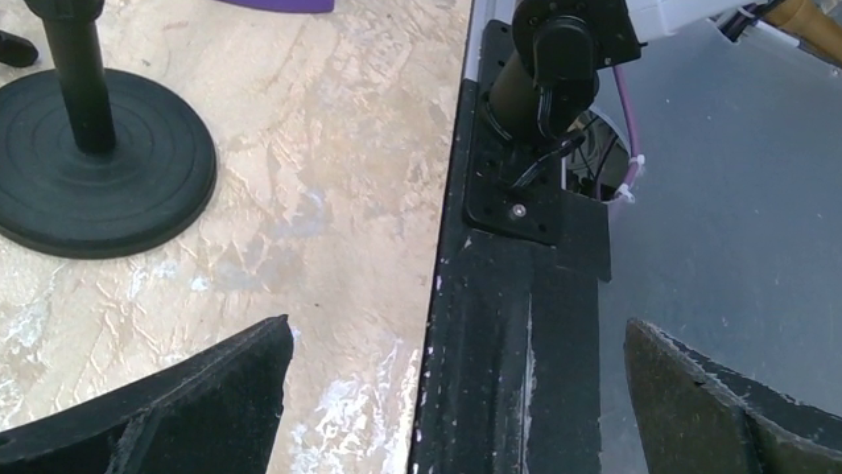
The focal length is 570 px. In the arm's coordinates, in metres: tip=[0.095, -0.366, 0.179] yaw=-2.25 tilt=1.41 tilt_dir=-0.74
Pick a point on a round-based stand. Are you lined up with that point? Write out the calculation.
Round-based stand: pixel (81, 203)
Going straight down, the gripper lands at: (342, 457)
Gap right in the image ≈ -0.142 m
Gap up in the image ≈ 0.098 m
Image right, in the arm's axes = (cos(yaw), sin(yaw)) = (cos(-2.25), sin(-2.25)) = (-0.628, -0.778)
Image up, in the arm's axes = (-sin(yaw), cos(yaw)) = (0.778, -0.628)
Move = gap right × image right + gap up × image up = -0.142 × (-0.628, -0.778) + 0.098 × (0.778, -0.628) = (0.165, 0.049) m
Goal = tip + move = (0.095, -0.366) + (0.165, 0.049) = (0.260, -0.317) m
Length of the move = √(0.165² + 0.049²) = 0.172 m
Lined up (within 0.02 m)? 0.172 ≥ 0.02, so no
